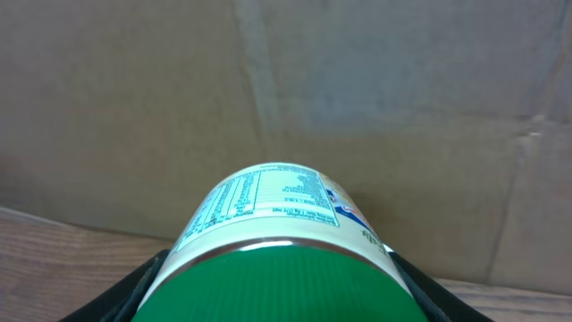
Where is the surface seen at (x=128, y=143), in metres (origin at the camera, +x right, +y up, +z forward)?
(-0.131, 0.014, 0.243)

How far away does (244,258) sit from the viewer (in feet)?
0.200

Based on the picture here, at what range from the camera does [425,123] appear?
155 millimetres

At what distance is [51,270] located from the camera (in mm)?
286

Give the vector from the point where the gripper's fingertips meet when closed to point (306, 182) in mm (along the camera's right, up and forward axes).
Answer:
(8, 28, 0)

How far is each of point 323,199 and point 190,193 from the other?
0.630 feet

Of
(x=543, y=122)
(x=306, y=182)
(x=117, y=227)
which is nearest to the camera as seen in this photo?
(x=306, y=182)

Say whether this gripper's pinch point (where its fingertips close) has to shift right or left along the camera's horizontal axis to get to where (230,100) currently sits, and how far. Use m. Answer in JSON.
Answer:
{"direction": "left", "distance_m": 0.034}

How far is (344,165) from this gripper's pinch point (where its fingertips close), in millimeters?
104

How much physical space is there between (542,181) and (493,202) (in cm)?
2.5

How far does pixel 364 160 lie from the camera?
17.9 centimetres

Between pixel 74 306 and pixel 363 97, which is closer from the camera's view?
pixel 363 97

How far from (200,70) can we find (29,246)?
318 millimetres

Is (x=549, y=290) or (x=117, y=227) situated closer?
(x=549, y=290)

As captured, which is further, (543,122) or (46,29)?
(46,29)

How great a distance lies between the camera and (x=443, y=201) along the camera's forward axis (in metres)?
0.177

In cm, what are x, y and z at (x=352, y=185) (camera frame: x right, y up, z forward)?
(4.6, -1.7, 19.3)

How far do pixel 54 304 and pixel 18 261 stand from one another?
0.104 m

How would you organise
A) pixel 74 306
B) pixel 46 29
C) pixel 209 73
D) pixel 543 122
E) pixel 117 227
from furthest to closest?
pixel 117 227, pixel 74 306, pixel 46 29, pixel 209 73, pixel 543 122

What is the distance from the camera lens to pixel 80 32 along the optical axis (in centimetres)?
19.2

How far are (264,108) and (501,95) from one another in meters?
0.124

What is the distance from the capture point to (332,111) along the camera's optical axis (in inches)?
6.62

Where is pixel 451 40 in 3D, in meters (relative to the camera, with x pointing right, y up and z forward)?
(0.076, 0.054, 0.130)

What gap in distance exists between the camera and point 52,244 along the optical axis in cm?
32.1

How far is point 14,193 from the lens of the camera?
14.67 inches

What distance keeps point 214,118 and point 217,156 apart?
0.108 feet

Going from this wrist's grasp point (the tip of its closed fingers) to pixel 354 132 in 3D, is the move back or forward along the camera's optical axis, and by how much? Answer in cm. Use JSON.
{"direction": "forward", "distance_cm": 7.6}
